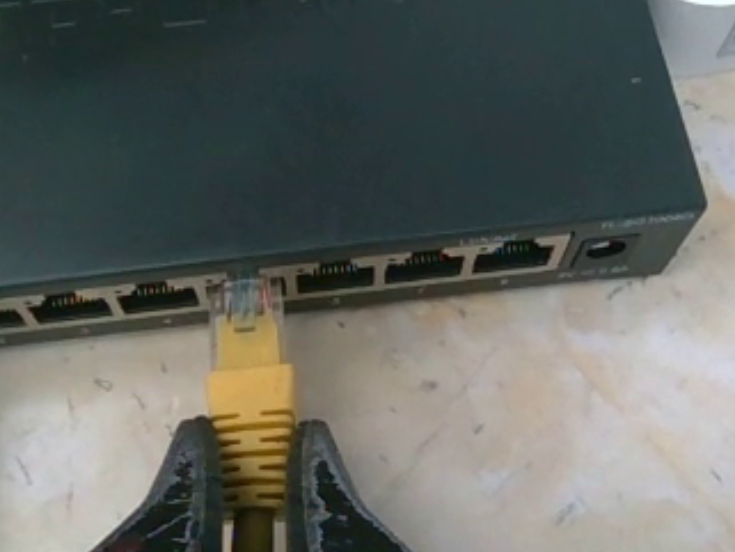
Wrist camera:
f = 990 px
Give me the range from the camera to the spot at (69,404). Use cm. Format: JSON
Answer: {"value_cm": 16.8}
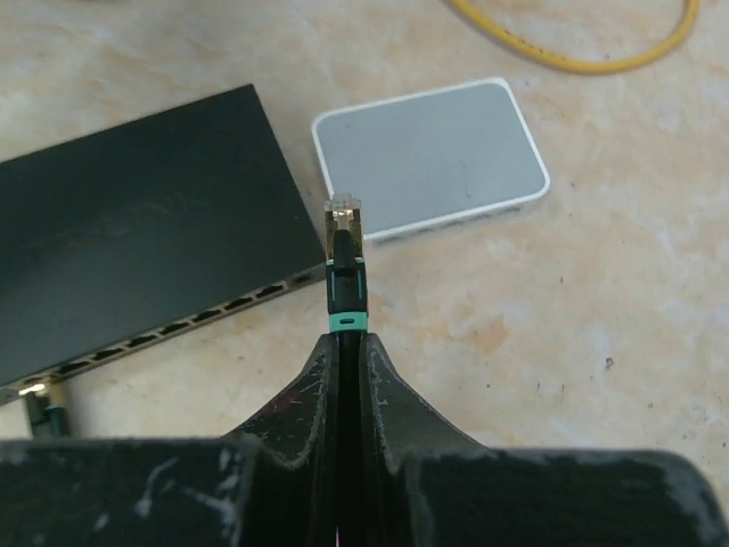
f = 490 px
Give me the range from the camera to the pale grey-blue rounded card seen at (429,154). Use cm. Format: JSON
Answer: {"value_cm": 23.5}
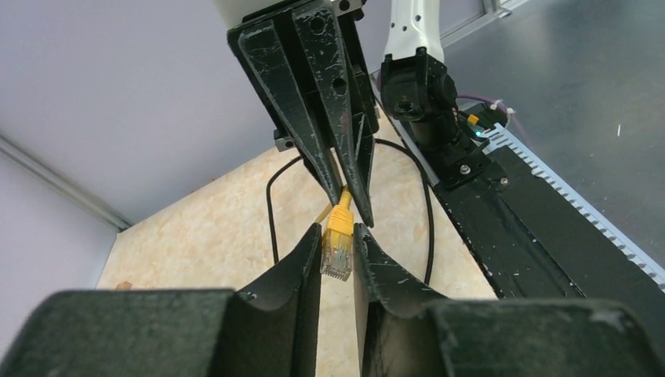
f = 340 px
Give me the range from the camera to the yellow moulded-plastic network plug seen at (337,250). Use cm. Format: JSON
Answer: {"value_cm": 13.9}
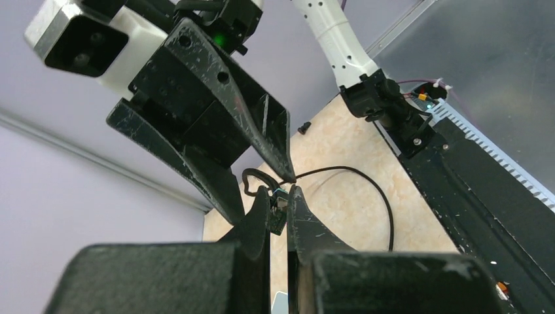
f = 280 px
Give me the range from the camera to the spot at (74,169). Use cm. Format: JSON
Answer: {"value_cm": 86.3}
